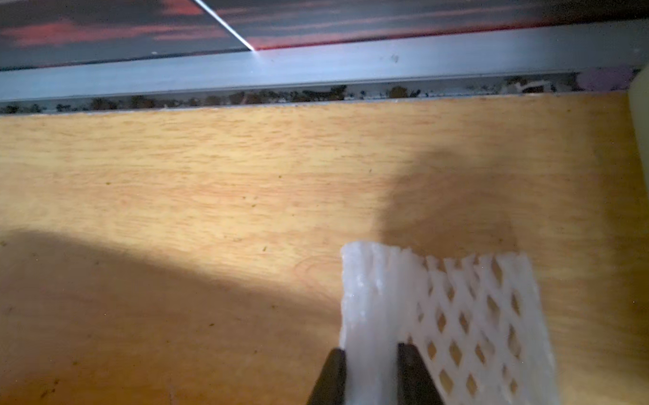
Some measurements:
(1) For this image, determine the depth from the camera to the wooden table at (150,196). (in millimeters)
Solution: 166 millimeters
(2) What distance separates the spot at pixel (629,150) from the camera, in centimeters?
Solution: 9.4 centimeters
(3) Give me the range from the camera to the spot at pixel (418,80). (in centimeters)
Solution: 13.2 centimeters
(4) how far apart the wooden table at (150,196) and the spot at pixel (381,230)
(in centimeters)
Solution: 11.4 centimeters
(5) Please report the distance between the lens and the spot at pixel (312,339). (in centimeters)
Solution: 13.0 centimeters
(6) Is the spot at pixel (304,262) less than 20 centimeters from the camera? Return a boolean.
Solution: true
